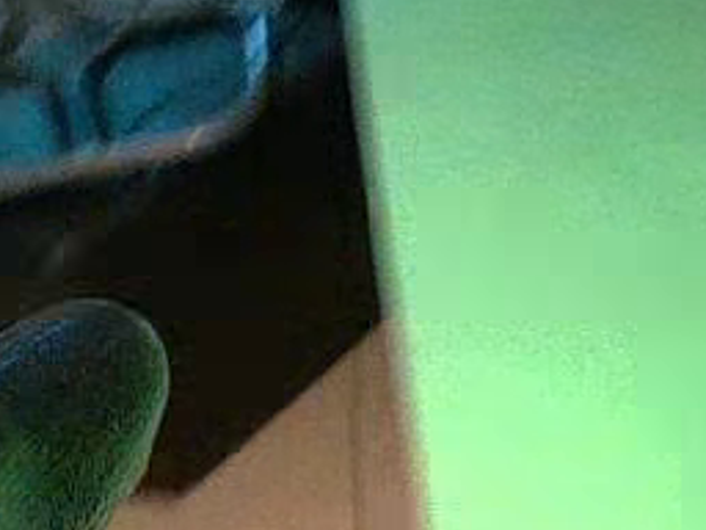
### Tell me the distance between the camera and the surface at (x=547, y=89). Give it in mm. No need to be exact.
442 millimeters.

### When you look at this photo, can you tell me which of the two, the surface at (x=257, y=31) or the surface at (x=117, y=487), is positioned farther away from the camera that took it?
The surface at (x=257, y=31).

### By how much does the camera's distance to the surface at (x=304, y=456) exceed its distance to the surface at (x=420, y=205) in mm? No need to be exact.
600 millimeters.

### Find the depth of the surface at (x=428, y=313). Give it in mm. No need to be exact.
364 millimeters.

